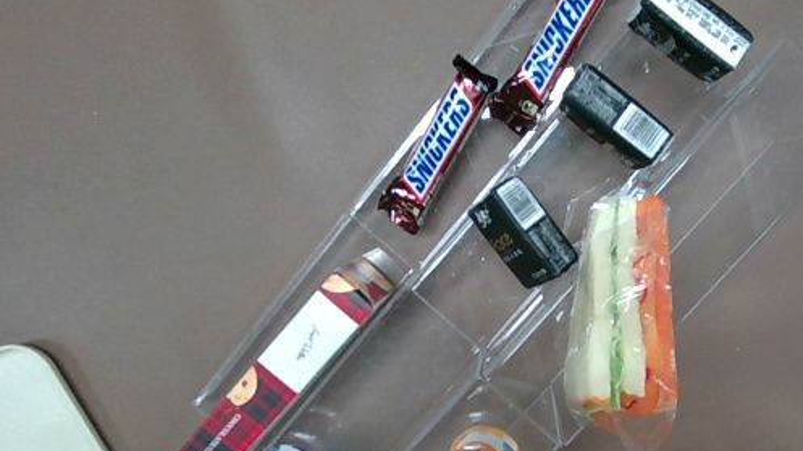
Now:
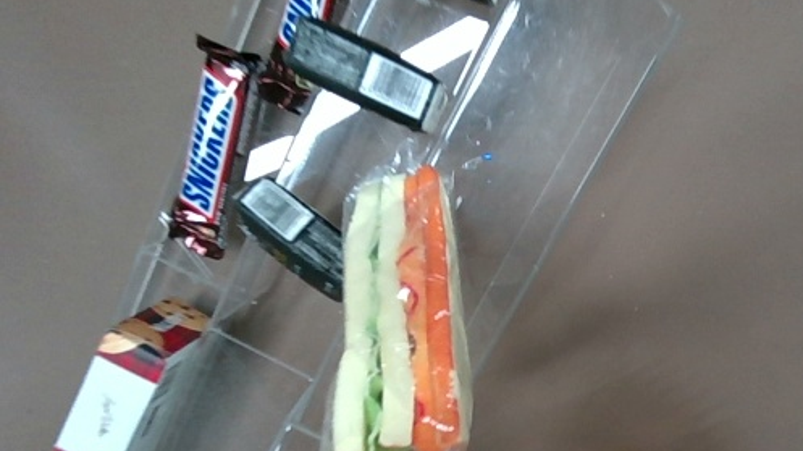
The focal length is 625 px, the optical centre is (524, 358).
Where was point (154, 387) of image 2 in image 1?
[356, 327]
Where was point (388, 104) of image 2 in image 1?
[632, 142]
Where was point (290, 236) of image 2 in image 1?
[525, 226]
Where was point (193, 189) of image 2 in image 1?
[415, 173]
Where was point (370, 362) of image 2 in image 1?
[613, 331]
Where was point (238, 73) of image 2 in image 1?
[477, 89]
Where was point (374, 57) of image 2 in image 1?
[630, 105]
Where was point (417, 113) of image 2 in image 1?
[651, 154]
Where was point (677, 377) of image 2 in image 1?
[759, 414]
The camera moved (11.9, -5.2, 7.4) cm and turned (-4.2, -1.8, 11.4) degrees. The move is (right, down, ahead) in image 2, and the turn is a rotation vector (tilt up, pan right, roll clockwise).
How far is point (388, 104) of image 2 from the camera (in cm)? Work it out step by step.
Same point in image 1: (632, 142)
Lens distortion: small
Corrected for the turn = (632, 142) rotated by (4.2, 1.8, -11.4) degrees = (605, 68)
Disparity in x = 605 - 388 = 217 px
Pixels from centre = 605 - 524 = 81 px
Depth = (focal length × move right - pixels from centre × move ahead) / disparity = (625 × 11.9 - 81 × 7.4) / 217 = (7437.5 - 599.4) / 217 = 6838.1 / 217 = 31.5 cm
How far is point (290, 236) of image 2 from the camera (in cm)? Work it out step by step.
Same point in image 1: (525, 226)
Lens distortion: small
Corrected for the turn = (525, 226) rotated by (4.2, 1.8, -11.4) degrees = (514, 178)
Disparity in x = 514 - 290 = 224 px
Pixels from centre = 514 - 524 = -10 px
Depth = (focal length × move right - pixels from centre × move ahead) / disparity = (625 × 11.9 - (-10) × 7.4) / 224 = (7437.5 - (-74)) / 224 = 7511.5 / 224 = 33.5 cm
